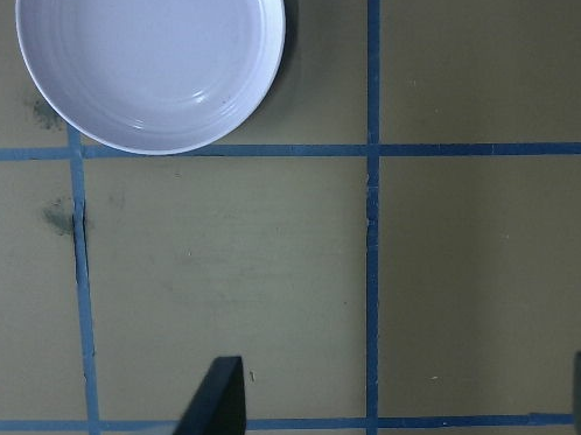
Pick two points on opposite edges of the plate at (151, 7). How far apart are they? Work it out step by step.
Actual span ≈ 19.6 cm
Edge pixels: (16, 22), (284, 22)
Apparent span = 284 − 16 = 268 px
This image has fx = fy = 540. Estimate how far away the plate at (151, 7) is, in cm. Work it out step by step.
Distance = focal length × actual span / apparent span = 540 × 19.6 / 268 = 39.5 cm
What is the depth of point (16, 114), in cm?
43.0
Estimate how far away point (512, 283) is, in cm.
45.5
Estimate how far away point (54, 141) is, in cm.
43.3
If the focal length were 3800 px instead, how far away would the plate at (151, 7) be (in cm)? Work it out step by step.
Distance = focal length × actual span / apparent span = 3800 × 19.6 / 268 = 277.9 cm
